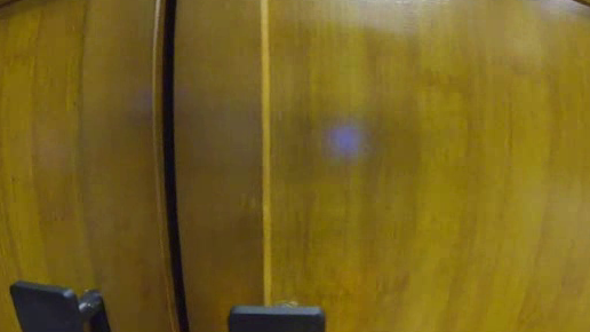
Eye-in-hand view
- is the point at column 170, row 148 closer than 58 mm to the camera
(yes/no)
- No.
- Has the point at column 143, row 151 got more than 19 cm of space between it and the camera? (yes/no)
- No.
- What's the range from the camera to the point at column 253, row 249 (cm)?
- 11.9 cm.
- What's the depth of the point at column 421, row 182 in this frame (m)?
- 0.138 m.
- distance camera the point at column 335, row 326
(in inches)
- 5.5 in.
